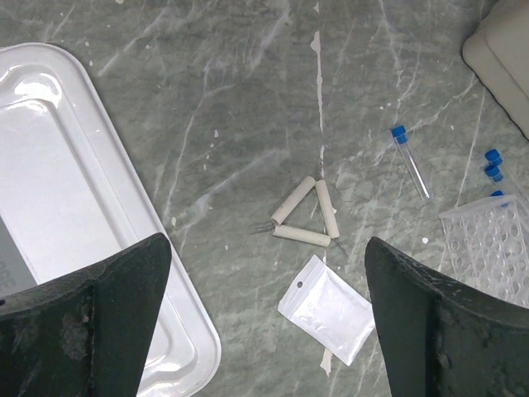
1. Which way along the left-right axis of the frame is the hand from the blue-capped tube?
left
2. From the camera's view, to reach the white storage lid, which way must the white packet travel horizontally?
left
3. relative to the triangle, is the white storage lid left or right in the picture?
left
4. To get the white storage lid over to the blue-capped tube, would it have to move closer to the camera or farther from the camera?
farther
5. Toward the triangle, does the white packet need to move up or down in the image?
up
